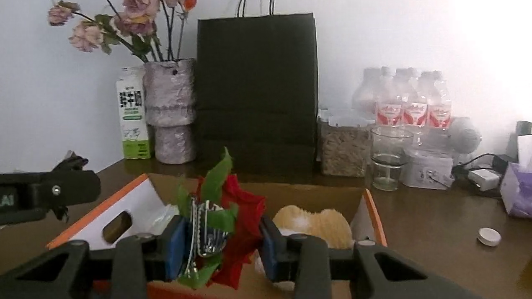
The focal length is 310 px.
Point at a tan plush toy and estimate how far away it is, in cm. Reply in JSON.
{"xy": [312, 221], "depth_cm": 35.4}
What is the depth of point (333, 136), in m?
0.593
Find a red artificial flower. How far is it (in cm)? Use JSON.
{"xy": [240, 222], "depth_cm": 13.1}
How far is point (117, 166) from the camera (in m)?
0.740
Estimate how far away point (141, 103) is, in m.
0.749
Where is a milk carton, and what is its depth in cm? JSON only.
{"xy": [133, 118], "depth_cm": 76.2}
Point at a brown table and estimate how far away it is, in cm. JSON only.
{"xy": [442, 222], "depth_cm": 40.2}
